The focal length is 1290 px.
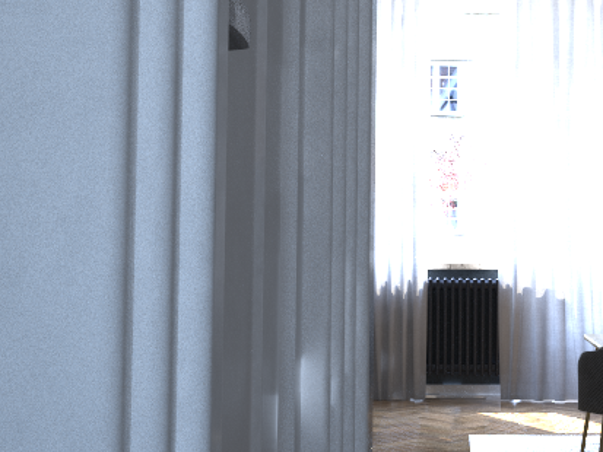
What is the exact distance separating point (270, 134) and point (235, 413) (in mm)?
284

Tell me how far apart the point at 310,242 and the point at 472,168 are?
22.9 ft

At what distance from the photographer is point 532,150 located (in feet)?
25.8

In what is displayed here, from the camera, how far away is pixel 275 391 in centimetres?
134

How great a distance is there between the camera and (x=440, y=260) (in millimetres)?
8092

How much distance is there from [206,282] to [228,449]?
65cm

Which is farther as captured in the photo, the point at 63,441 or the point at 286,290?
the point at 286,290

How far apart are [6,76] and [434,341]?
7.73 metres

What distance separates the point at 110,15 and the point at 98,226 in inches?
3.0

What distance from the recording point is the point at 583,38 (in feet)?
25.8

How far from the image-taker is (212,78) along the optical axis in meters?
0.51

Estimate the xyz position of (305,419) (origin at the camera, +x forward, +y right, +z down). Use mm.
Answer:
(1412, 6, 207)

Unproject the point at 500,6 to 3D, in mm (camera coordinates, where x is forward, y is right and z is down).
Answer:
(8303, 1288, -1432)

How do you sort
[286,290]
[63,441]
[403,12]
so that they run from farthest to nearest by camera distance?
[403,12] → [286,290] → [63,441]

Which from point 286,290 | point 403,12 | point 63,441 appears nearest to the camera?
point 63,441

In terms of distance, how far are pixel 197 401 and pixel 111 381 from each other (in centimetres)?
4

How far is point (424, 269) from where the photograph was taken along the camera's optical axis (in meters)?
7.96

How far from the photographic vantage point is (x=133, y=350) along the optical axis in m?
0.49

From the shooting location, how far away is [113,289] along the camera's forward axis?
479 millimetres

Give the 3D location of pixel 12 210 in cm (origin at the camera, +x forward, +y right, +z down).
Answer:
(48, -10, -1)

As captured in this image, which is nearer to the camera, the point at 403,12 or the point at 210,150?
the point at 210,150

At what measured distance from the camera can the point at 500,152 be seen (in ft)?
26.0

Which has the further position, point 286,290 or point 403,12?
point 403,12
